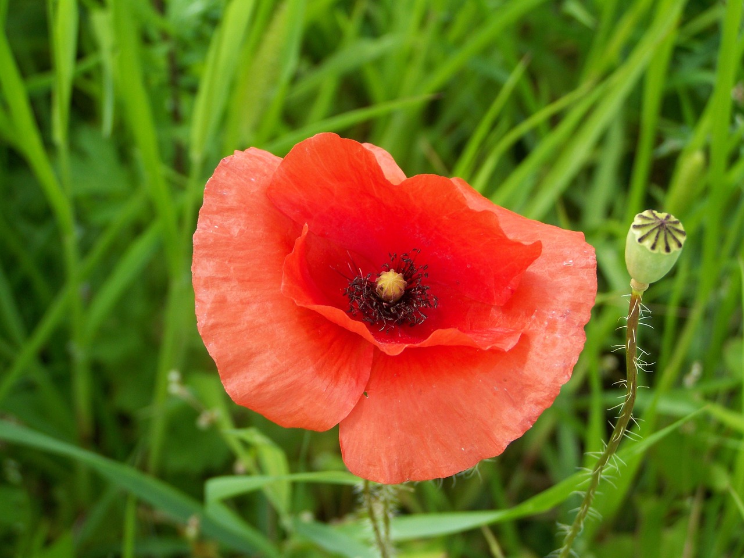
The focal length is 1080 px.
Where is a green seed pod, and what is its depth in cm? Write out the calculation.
Location: (653, 246)
Edges: (637, 289), (665, 213)
Span in pixels = √((665 − 637)² + (289 − 213)²) = 81 px
True span ≈ 1.3 cm
Depth = focal length × true span / span in pixels = 1080 × 1.3 / 81 = 17.3 cm
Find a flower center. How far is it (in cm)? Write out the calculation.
Location: (391, 293)
Edges: (349, 304), (427, 285)
Span in pixels = √((427 − 349)² + (304 − 285)²) = 80 px
True span ≈ 1.6 cm
Depth = focal length × true span / span in pixels = 1080 × 1.6 / 80 = 21.6 cm
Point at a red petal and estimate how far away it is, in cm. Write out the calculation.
Location: (472, 382)
Edges: (371, 478), (592, 249)
Span in pixels = √((592 − 371)² + (478 − 249)²) = 318 px
True span ≈ 5.6 cm
Depth = focal length × true span / span in pixels = 1080 × 5.6 / 318 = 19.0 cm
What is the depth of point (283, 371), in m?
0.19
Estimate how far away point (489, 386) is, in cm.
18.9
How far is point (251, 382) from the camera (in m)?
0.19
